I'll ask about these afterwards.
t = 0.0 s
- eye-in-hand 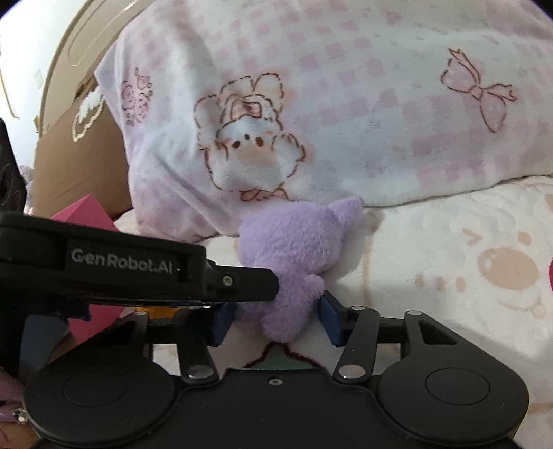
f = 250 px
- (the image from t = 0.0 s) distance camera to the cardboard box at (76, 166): 39.8 centimetres
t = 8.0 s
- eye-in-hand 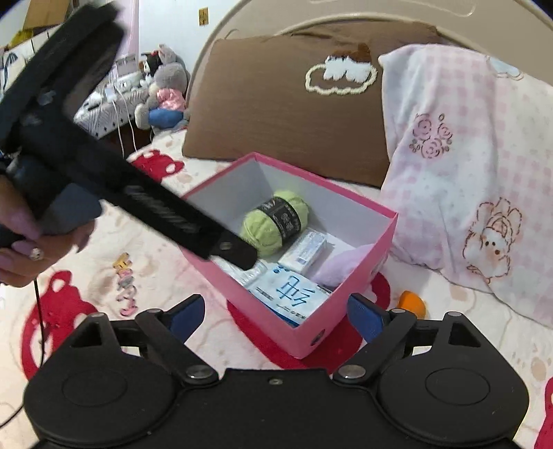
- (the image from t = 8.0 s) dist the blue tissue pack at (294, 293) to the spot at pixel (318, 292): 3.2 centimetres
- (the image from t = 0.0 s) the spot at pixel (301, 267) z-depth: 14.6 centimetres
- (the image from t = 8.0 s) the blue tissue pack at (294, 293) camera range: 33.8 centimetres
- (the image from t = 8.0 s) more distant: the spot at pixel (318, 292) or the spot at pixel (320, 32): the spot at pixel (320, 32)
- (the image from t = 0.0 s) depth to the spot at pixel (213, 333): 9.1 centimetres
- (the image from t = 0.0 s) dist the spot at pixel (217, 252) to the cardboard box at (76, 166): 41.8 centimetres
